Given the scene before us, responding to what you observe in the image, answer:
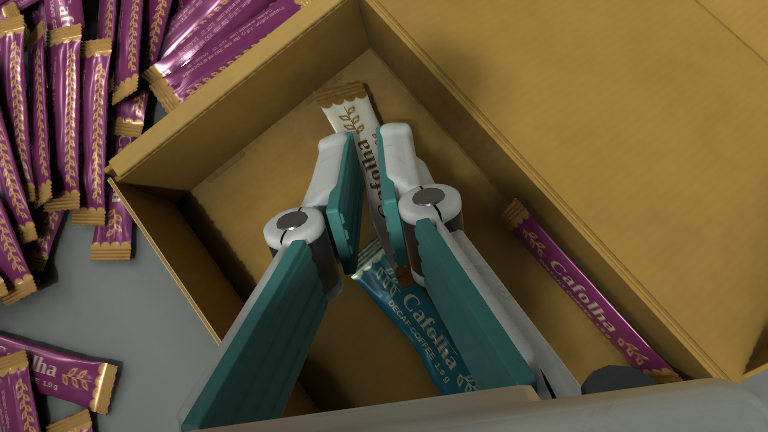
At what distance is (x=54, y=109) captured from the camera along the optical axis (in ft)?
0.733

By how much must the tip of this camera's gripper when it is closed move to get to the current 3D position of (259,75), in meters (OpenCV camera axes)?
(-0.045, -0.041, 0.015)

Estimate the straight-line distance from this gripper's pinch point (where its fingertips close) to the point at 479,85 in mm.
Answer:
52

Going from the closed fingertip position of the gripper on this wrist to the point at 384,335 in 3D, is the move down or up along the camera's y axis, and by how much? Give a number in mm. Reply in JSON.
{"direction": "down", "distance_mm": 66}

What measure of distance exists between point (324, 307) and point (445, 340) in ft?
0.263

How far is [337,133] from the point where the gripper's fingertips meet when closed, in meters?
0.021

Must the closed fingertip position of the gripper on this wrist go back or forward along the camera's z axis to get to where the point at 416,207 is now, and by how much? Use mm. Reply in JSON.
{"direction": "back", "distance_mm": 50}

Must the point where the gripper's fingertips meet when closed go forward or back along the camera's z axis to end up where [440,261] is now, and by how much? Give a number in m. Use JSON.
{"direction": "back", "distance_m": 0.068}

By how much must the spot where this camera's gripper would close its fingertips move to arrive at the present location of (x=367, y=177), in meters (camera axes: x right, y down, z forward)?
(-0.002, -0.001, 0.018)

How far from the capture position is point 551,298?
0.644 ft

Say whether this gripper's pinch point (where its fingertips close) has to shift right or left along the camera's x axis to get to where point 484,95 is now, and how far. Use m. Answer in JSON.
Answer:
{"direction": "right", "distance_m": 0.042}

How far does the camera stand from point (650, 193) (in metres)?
0.166

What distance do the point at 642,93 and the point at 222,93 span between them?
0.163m

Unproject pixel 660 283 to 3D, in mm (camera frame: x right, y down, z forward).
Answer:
(91, 22, 154)

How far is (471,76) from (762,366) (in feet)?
0.432

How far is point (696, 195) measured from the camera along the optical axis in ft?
0.551

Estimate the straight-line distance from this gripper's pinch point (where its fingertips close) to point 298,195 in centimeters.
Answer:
5.7

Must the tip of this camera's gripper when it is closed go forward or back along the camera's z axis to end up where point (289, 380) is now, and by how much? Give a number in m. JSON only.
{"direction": "back", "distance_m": 0.064}

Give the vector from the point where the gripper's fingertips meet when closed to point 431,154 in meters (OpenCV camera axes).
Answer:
(0.027, -0.013, 0.041)

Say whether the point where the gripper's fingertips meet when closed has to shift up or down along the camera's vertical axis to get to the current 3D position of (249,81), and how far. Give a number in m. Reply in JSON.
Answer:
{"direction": "up", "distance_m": 0.039}
